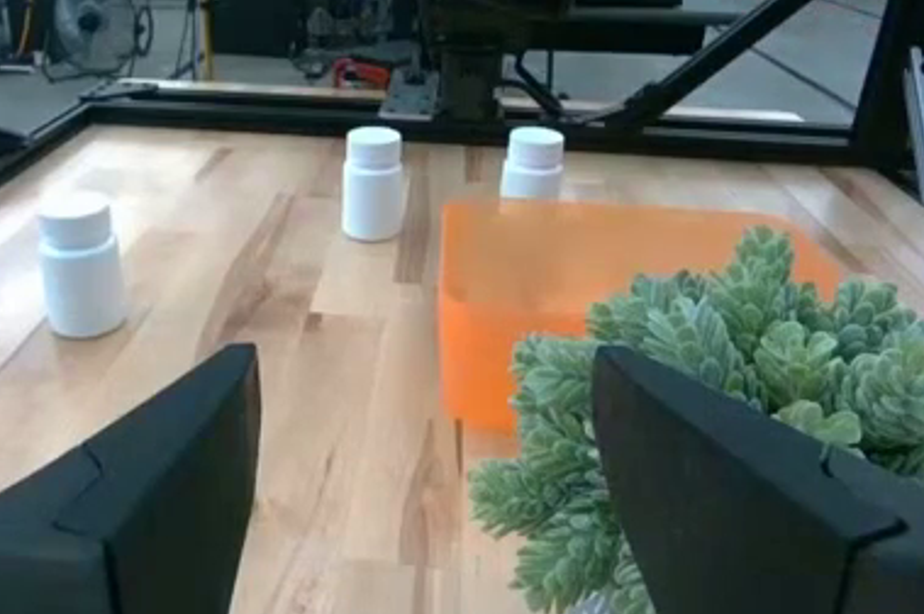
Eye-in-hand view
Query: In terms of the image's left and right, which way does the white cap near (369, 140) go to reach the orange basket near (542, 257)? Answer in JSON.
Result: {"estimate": "right"}
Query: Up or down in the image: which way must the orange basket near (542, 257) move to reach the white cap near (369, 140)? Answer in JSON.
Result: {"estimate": "up"}
